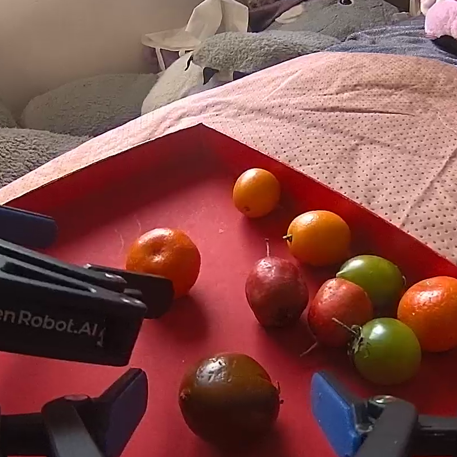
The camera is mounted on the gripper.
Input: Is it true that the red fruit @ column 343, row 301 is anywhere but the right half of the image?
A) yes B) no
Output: B)
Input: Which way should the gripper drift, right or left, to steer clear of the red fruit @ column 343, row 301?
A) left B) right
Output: A)
